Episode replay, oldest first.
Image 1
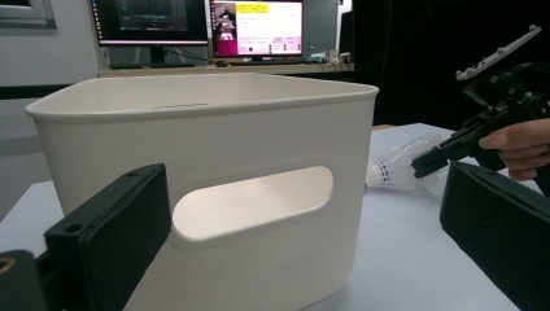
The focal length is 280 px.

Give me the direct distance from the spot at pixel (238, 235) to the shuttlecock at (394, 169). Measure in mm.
279 mm
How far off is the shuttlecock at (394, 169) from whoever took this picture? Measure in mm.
360 mm
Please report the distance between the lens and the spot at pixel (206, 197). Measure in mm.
345 mm
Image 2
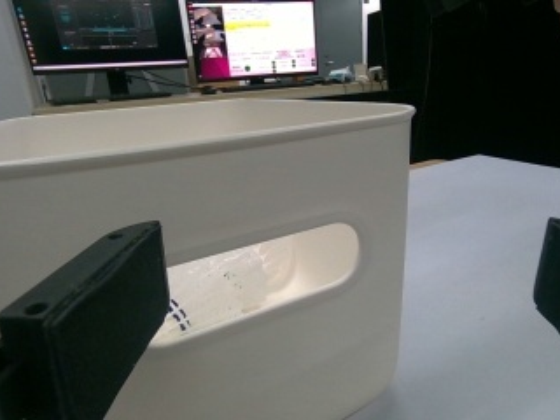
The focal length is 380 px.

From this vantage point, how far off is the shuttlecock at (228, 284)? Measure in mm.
312 mm
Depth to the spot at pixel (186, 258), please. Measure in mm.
120 mm
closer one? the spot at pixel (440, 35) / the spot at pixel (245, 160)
the spot at pixel (245, 160)
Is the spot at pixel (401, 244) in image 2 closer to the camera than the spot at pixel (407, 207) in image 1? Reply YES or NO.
YES
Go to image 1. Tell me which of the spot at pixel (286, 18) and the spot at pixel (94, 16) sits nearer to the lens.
the spot at pixel (94, 16)
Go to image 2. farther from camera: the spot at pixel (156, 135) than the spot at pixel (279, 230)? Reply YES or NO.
YES
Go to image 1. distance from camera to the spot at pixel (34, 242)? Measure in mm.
272 mm
